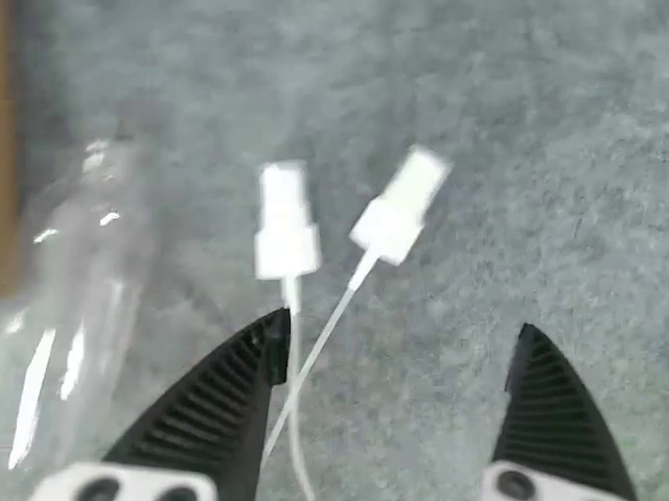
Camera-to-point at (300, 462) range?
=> 214 millimeters
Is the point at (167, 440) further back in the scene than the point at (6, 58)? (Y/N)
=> N
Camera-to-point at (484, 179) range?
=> 195 millimeters
